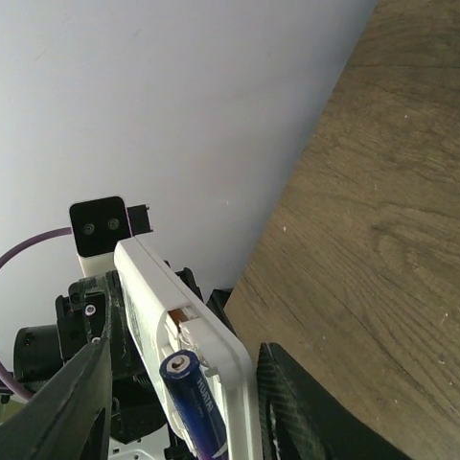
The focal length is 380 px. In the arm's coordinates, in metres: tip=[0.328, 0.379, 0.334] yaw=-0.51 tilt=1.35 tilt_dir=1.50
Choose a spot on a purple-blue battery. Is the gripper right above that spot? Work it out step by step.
Purple-blue battery: at (186, 383)
Spot straight below the gripper: (194, 364)
Error right in the picture: about 0.001 m
Error up in the picture: about -0.005 m
Picture right, in the arm's axes = (cos(yaw), sin(yaw)) = (cos(-0.51), sin(-0.51)) = (0.873, -0.488)
Picture up, in the arm's axes = (-sin(yaw), cos(yaw)) = (0.488, 0.873)
Move = error right * picture right + error up * picture up = 0.001 * (0.873, -0.488) + (-0.005) * (0.488, 0.873) = (-0.002, -0.005) m
Target = tip + move = (0.328, 0.379) + (-0.002, -0.005) = (0.326, 0.374) m
Distance to move = sqrt((-0.002)^2 + (-0.005)^2) = 0.005 m
Lined up (within 0.02 m)? 0.005 < 0.02, so yes
